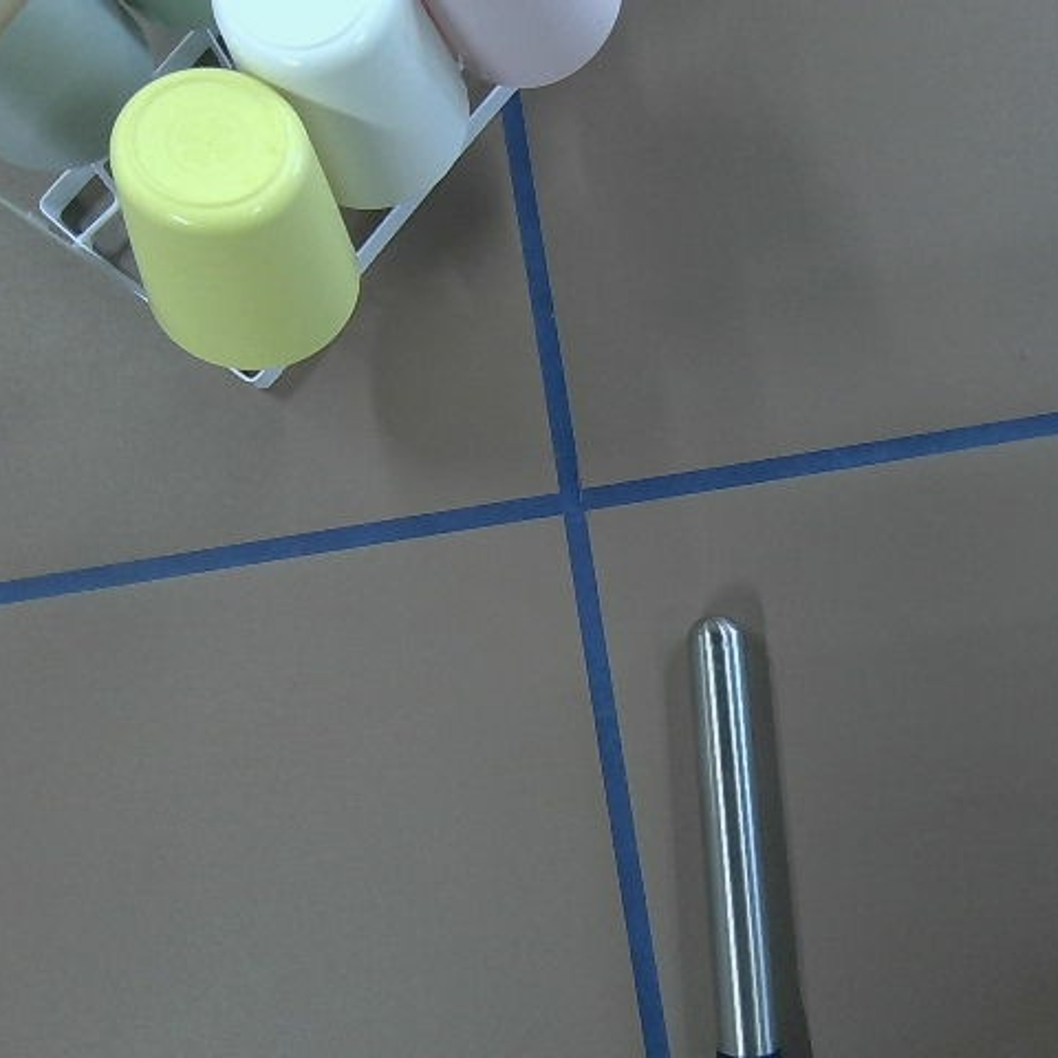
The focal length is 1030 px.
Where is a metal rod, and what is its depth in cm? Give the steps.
Location: (719, 649)
Endpoints: (706, 839), (759, 836)
Span in the image = √((759 - 706)² + (839 - 836)²) = 53 px
True span ≈ 2.2 cm
Depth = focal length × true span / span in the image = 1030 × 2.2 / 53 = 42.8 cm
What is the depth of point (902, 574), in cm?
44.3
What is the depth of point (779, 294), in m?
0.457
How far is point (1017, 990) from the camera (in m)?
0.425
